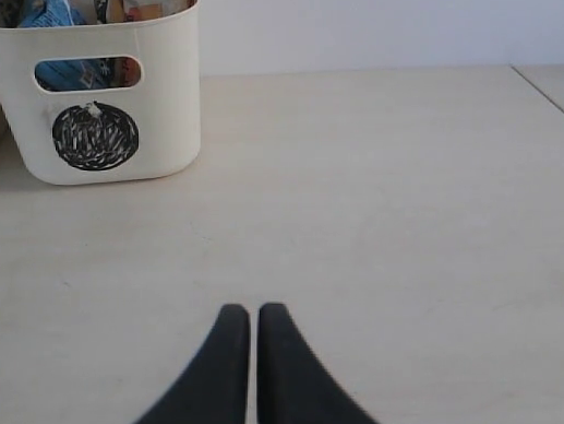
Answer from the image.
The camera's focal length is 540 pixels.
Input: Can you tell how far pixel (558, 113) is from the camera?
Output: 584 mm
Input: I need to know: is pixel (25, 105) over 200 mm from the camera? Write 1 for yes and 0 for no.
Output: 1
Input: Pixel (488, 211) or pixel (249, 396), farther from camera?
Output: Pixel (488, 211)
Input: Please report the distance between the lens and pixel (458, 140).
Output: 535 mm
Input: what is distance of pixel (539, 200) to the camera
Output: 456 mm
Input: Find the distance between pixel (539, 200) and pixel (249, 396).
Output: 421 mm
